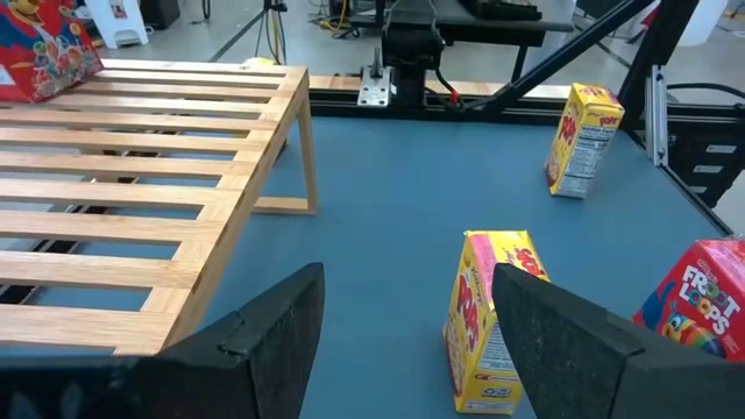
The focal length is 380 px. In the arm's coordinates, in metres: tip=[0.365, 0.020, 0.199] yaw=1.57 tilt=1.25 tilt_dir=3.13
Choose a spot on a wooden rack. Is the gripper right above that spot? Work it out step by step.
Wooden rack: pixel (148, 100)
Where the gripper would land: below the picture
Error right in the picture ≈ -0.185 m
Error up in the picture ≈ 0.207 m
Picture right, in the arm's axes = (cos(yaw), sin(yaw)) = (cos(1.57), sin(1.57)) = (0.001, 1.000)
Picture up, in the arm's axes = (-sin(yaw), cos(yaw)) = (-1.000, 0.001)
Move = error right · picture right + error up · picture up = -0.185 · (0.001, 1.000) + 0.207 · (-1.000, 0.001) = (-0.207, -0.185) m
New position = tip + move = (0.365, 0.020) + (-0.207, -0.185) = (0.158, -0.165) m
Length of the move = √((-0.207)² + (-0.185)²) = 0.278 m
Lined up (within 0.02 m)? 0.278 ≥ 0.02, so no
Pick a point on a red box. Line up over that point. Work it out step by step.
Red box: pixel (692, 309)
Where the gripper would land: below the picture
Error right in the picture ≈ 0.207 m
Error up in the picture ≈ 0.085 m
Picture right, in the arm's axes = (cos(yaw), sin(yaw)) = (cos(1.57), sin(1.57)) = (0.001, 1.000)
Picture up, in the arm's axes = (-sin(yaw), cos(yaw)) = (-1.000, 0.001)
Move = error right · picture right + error up · picture up = 0.207 · (0.001, 1.000) + 0.085 · (-1.000, 0.001) = (-0.085, 0.207) m
New position = tip + move = (0.365, 0.020) + (-0.085, 0.207) = (0.280, 0.227) m
Length of the move = √((-0.085)² + 0.207²) = 0.224 m
Lined up already (within 0.02 m)? 0.224 ≥ 0.02, so no
